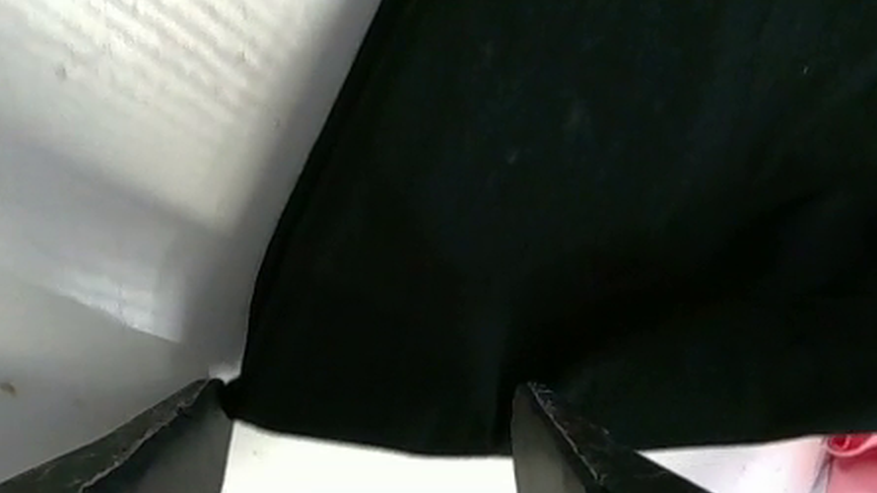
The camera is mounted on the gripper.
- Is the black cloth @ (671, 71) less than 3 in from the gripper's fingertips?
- nope
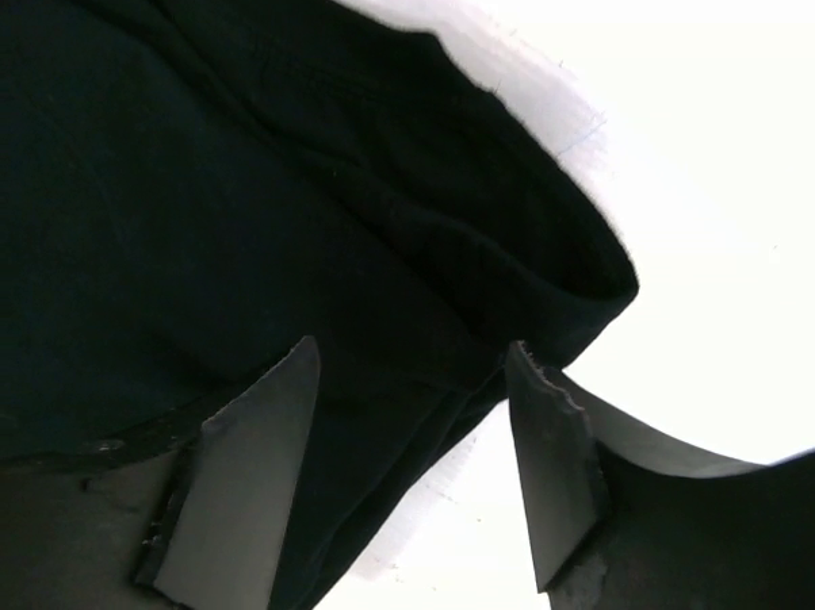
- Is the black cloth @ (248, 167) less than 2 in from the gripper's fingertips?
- nope
